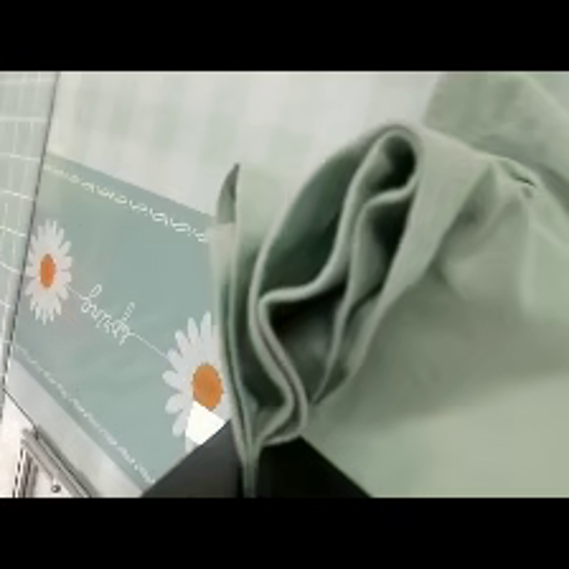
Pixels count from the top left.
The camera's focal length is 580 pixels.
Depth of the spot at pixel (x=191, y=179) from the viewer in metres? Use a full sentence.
From the lens, the spot at pixel (x=191, y=179) is about 0.522 m away.
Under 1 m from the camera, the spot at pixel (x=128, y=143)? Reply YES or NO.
YES
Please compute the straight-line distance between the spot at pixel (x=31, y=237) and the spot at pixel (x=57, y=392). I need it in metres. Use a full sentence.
The distance separating the spot at pixel (x=31, y=237) and the spot at pixel (x=57, y=392) is roughly 0.215 m.
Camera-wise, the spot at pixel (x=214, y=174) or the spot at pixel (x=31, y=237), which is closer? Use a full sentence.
Looking at the spot at pixel (x=214, y=174) and the spot at pixel (x=31, y=237), what sits nearer the lens is the spot at pixel (x=214, y=174).
